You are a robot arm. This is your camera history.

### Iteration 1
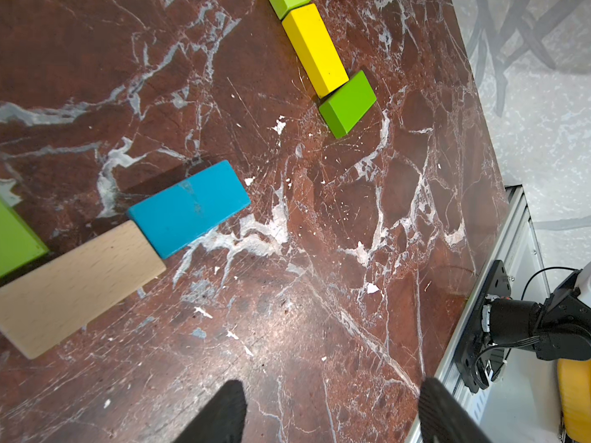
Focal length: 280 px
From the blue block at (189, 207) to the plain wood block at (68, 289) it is 2.4 in.
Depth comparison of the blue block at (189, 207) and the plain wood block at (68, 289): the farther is the blue block.

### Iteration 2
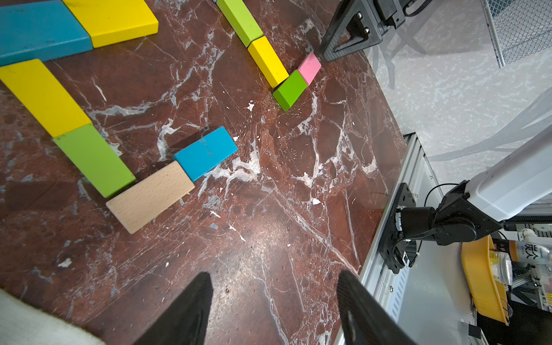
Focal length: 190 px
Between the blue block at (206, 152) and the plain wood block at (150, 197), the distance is 2.4 in.
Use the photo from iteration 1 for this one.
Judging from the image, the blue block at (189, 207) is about 2.3 in long.
